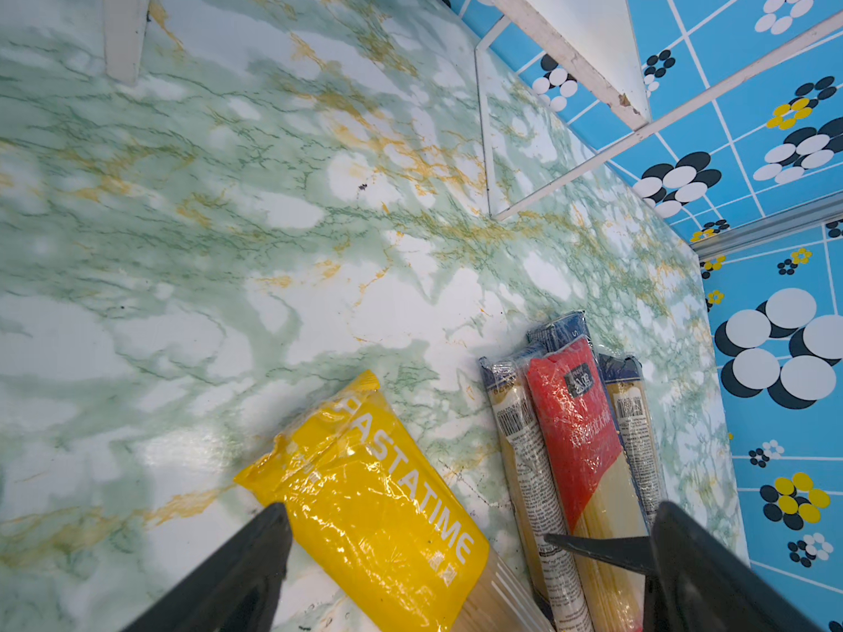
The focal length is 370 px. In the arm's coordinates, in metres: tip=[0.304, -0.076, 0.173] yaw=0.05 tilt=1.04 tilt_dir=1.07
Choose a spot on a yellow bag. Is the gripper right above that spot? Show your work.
Yellow bag: at (375, 517)
Where the gripper would land: (287, 490)
Gap right in the image ≈ 0.050 m
Gap up in the image ≈ -0.017 m
Image right, in the arm's axes = (cos(yaw), sin(yaw)) = (cos(0.05), sin(0.05)) = (0.999, 0.050)
Image up, in the arm's axes = (-sin(yaw), cos(yaw)) = (-0.050, 0.999)
Move = gap right × image right + gap up × image up = 0.050 × (0.999, 0.050) + (-0.017) × (-0.050, 0.999) = (0.051, -0.014) m
New position = tip + move = (0.304, -0.076) + (0.051, -0.014) = (0.355, -0.090) m
Distance to move = √(0.051² + (-0.014)²) = 0.053 m
Lined up (within 0.02 m)? 0.053 ≥ 0.02, so no
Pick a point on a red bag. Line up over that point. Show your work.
Red bag: at (577, 418)
Where the gripper would land: (287, 490)
Gap right in the image ≈ 0.207 m
Gap up in the image ≈ 0.041 m
Image right, in the arm's axes = (cos(yaw), sin(yaw)) = (cos(0.05), sin(0.05)) = (0.999, 0.050)
Image up, in the arm's axes = (-sin(yaw), cos(yaw)) = (-0.050, 0.999)
Move = gap right × image right + gap up × image up = 0.207 × (0.999, 0.050) + 0.041 × (-0.050, 0.999) = (0.205, 0.051) m
New position = tip + move = (0.304, -0.076) + (0.205, 0.051) = (0.509, -0.025) m
Distance to move = √(0.205² + 0.051²) = 0.211 m
Lined up before the move (within 0.02 m)? 0.211 ≥ 0.02, so no
